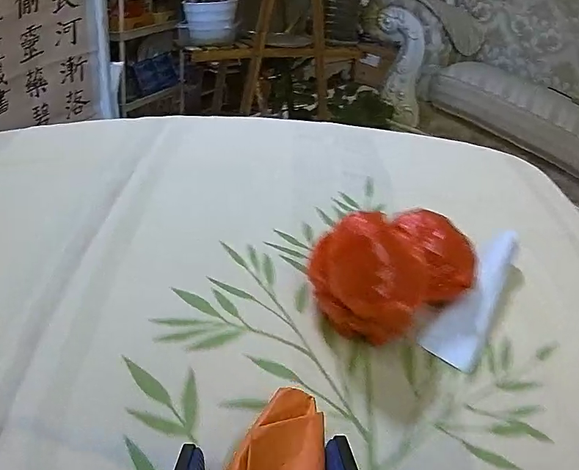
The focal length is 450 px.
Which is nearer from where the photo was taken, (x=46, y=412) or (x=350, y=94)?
(x=46, y=412)

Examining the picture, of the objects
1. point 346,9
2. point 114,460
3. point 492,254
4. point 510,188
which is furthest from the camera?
point 346,9

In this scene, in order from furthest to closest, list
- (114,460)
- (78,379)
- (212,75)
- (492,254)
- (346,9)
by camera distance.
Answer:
(212,75) > (346,9) > (492,254) > (78,379) > (114,460)

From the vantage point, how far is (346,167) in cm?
29.3

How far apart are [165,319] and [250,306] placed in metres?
0.034

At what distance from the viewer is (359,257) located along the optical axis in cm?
15.4

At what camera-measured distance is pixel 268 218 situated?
0.234 metres

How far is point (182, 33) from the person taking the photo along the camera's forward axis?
3.850 ft

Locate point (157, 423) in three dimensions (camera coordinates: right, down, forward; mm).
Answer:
(-43, 59, 131)

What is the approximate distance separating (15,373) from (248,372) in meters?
0.088

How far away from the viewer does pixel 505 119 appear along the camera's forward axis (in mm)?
1400

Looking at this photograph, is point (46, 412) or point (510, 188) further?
point (510, 188)

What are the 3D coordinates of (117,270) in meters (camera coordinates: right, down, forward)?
(-0.076, 0.013, 0.190)

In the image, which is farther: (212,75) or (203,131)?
(212,75)

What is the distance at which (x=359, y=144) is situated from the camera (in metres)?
0.330

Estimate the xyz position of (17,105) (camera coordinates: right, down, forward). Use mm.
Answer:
(-590, -329, 854)

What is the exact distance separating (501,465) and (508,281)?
10.8 cm

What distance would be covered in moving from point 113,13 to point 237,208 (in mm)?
1194

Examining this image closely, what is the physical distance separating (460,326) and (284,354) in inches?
2.98

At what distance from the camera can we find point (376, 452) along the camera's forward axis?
13.0 centimetres

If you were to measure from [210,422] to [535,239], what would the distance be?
0.224 metres

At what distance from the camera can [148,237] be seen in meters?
0.211

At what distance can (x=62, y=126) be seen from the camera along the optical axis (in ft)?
1.081
